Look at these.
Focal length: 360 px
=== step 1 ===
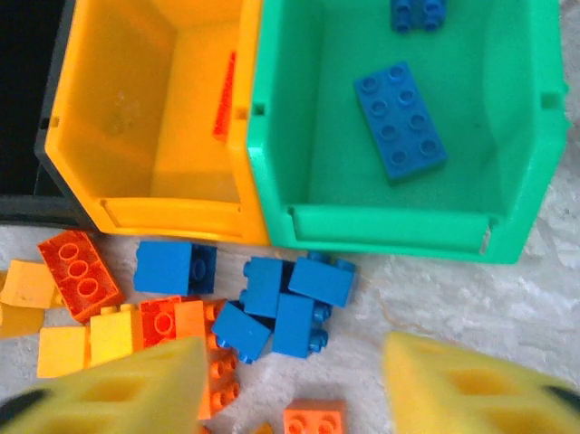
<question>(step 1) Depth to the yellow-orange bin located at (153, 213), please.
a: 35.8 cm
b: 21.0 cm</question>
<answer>b</answer>
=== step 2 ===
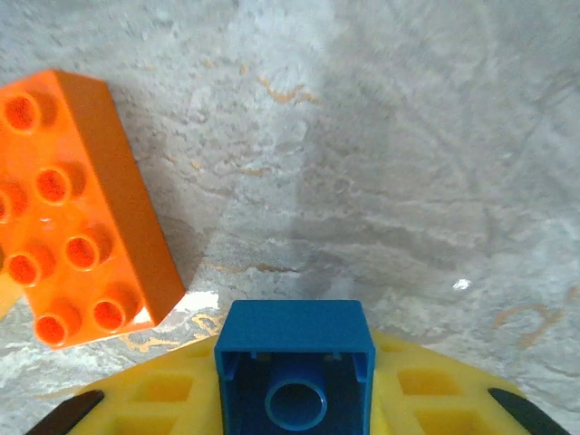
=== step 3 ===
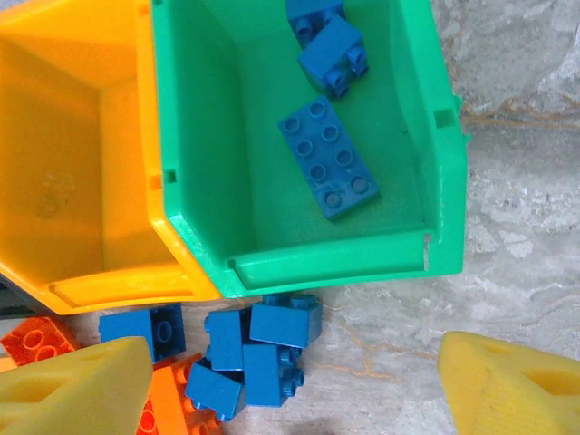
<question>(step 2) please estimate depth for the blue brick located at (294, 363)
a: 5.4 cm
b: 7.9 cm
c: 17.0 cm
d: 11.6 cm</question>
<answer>b</answer>
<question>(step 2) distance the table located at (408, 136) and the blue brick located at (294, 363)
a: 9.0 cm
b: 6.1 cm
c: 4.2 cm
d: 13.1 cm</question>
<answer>b</answer>
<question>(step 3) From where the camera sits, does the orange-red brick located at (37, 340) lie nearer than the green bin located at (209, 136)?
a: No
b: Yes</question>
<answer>a</answer>
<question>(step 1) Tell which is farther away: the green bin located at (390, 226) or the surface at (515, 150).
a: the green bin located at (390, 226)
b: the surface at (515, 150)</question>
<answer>a</answer>
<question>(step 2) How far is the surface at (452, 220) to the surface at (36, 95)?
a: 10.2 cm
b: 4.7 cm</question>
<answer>a</answer>
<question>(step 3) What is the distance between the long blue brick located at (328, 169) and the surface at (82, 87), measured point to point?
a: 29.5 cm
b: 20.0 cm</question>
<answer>b</answer>
